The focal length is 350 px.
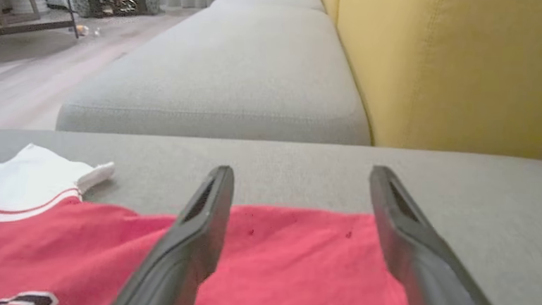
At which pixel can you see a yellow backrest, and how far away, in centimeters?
(481,8), 41.9 centimeters

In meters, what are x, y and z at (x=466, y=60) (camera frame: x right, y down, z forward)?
(0.267, -0.126, 0.454)

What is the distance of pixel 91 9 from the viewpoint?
2.973 metres

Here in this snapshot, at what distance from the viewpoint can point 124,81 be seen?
0.660 meters

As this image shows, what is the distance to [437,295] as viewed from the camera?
0.064 metres

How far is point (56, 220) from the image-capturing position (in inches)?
10.35

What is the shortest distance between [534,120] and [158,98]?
0.601 m

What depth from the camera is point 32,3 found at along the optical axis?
290.1 centimetres

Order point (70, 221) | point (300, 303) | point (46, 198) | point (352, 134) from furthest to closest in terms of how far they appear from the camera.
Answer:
point (352, 134) > point (46, 198) > point (70, 221) > point (300, 303)

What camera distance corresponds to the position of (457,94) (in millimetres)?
479

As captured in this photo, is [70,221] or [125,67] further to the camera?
[125,67]

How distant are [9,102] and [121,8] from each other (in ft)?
6.271

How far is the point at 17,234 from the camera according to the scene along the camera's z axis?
0.856 ft

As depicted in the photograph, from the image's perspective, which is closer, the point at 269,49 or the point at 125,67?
the point at 125,67

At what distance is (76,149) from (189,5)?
3.571m

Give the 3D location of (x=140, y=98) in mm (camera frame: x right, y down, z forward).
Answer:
(-224, -93, 616)

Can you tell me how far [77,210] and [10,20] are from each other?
10.699ft

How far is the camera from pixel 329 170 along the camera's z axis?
362mm
